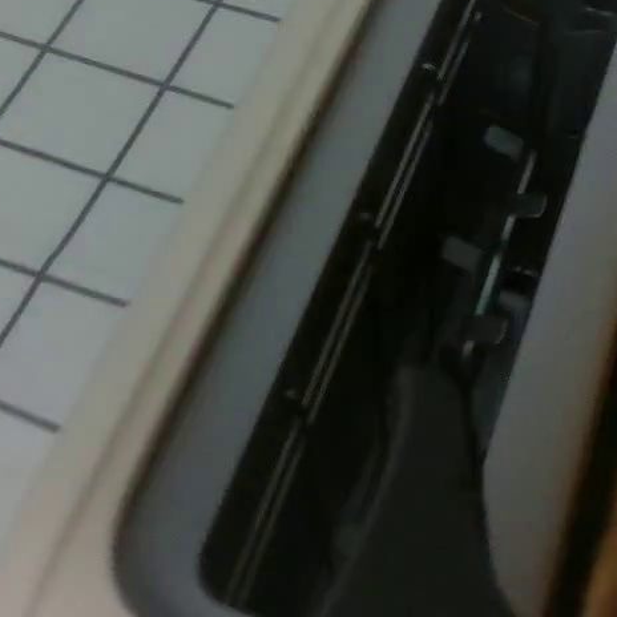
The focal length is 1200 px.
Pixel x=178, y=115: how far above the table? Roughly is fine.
Its height is 0 millimeters.
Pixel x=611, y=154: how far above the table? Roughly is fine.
Its height is 152 millimeters.
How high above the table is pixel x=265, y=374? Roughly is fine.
Its height is 155 millimeters.
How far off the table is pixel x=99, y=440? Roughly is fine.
It's 160 millimeters up.
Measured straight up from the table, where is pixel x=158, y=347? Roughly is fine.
Its height is 160 millimeters.
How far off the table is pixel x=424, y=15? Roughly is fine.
Its height is 153 millimeters.
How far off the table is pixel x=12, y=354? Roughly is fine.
It's 0 millimeters up.
